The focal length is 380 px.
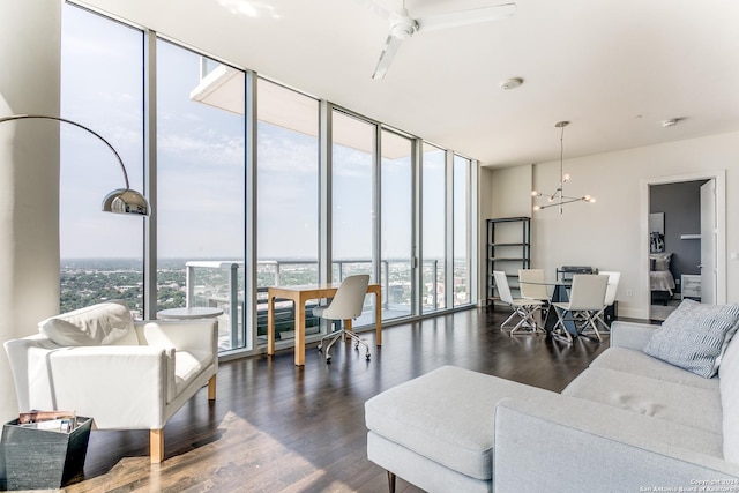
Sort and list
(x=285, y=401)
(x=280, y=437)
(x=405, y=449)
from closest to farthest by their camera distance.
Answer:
(x=405, y=449) → (x=280, y=437) → (x=285, y=401)

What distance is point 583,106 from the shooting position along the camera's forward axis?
4668 mm

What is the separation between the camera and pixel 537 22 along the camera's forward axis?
2967mm

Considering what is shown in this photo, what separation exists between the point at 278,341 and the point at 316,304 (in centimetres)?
60

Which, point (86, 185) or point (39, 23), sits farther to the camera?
point (86, 185)

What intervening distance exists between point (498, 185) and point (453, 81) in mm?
4605

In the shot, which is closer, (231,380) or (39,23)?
(39,23)

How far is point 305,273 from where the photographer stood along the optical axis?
182 inches

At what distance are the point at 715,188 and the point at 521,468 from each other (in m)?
6.95

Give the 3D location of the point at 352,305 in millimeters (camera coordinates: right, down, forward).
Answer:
(-174, 611, 3900)

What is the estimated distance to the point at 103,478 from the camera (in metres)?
1.85

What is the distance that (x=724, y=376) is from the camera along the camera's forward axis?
5.91 ft

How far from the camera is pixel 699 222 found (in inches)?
323

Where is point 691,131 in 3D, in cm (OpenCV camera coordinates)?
(481, -173, 562)

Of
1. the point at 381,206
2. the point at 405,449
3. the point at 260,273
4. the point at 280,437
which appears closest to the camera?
the point at 405,449

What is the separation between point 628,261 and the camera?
6586mm

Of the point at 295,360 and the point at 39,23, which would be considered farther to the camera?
the point at 295,360

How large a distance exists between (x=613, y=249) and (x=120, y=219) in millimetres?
7418

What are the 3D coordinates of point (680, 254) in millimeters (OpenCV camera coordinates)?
(6953, 181, 8398)

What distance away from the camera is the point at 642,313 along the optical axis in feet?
21.0

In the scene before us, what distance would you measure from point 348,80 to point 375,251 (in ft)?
7.76

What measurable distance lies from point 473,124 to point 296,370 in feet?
13.4

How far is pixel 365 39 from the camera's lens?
3.23 meters
